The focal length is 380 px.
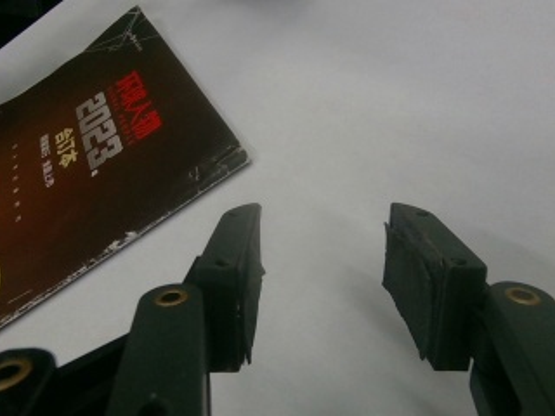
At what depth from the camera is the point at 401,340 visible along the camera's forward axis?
0.397 ft

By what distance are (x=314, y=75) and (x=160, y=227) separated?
4.53 inches

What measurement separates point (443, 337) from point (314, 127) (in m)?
0.132

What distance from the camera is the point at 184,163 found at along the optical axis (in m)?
0.199

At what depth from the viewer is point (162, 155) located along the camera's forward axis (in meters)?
0.210

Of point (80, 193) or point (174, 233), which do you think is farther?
point (80, 193)

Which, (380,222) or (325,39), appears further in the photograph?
(325,39)

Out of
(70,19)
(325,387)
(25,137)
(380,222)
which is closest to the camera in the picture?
(325,387)

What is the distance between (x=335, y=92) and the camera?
0.635 feet

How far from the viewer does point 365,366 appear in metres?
0.121

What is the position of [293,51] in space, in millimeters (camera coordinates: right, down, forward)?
(10, -94, 225)

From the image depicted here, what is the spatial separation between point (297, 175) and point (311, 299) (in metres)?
0.059

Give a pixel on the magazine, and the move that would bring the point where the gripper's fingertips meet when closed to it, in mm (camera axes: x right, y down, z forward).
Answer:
(37, 182), offset (-161, -22, 124)

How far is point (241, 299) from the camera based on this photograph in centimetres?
7.4

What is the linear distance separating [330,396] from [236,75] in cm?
18.5

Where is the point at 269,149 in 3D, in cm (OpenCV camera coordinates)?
(-0.4, -2.9, 18.8)

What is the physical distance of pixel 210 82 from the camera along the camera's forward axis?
237mm

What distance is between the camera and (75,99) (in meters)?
0.278
